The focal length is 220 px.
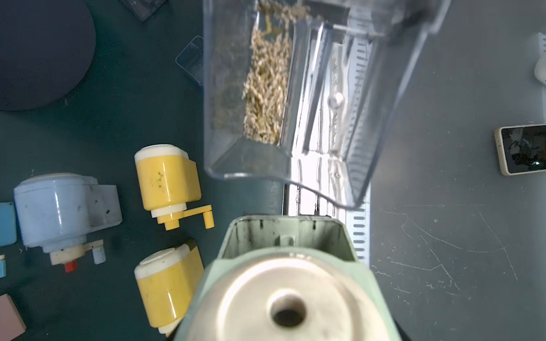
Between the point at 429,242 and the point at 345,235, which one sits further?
the point at 429,242

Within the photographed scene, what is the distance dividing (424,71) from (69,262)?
0.54 m

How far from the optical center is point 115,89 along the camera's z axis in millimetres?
322

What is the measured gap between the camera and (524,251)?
33.8cm

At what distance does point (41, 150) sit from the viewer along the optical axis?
307 millimetres

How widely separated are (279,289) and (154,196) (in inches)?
8.29

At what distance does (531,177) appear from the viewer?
0.35m

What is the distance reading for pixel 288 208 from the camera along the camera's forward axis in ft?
1.06

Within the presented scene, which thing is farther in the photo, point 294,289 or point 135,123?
point 135,123

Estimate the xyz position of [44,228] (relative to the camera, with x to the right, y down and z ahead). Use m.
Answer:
(-0.215, 0.052, 0.219)

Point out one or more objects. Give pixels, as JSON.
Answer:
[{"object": "pale green pencil sharpener", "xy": [287, 307]}]

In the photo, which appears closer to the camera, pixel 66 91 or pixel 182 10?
pixel 66 91

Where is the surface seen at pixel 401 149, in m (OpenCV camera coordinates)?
(0.208, -0.031, 0.342)

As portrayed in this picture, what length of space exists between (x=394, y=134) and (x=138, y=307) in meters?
0.43

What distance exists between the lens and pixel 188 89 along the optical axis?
0.33 m

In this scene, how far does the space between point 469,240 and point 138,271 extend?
0.46 m

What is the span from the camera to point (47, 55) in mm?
310

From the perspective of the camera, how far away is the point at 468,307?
32.2 cm
